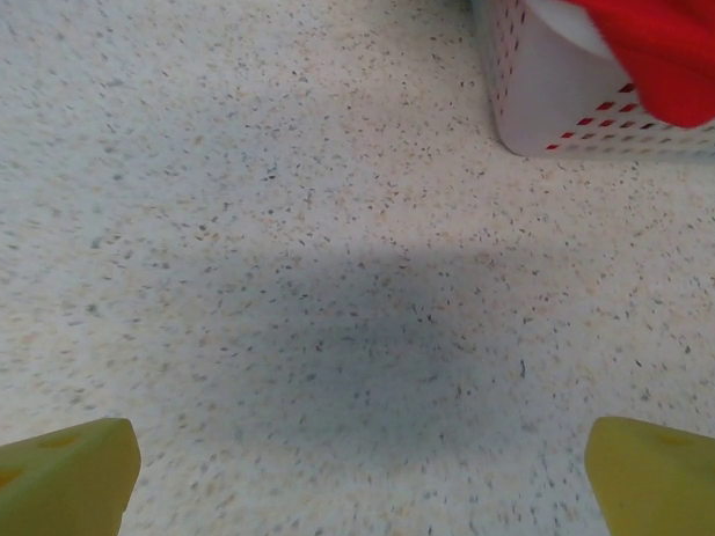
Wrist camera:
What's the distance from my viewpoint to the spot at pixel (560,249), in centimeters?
23.2 cm
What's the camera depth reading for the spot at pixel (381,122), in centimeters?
25.3 cm
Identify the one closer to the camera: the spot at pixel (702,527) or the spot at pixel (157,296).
The spot at pixel (702,527)
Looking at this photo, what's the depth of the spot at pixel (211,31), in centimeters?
26.6 cm
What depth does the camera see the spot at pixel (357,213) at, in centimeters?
22.7 cm
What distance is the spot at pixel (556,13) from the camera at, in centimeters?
14.4 cm
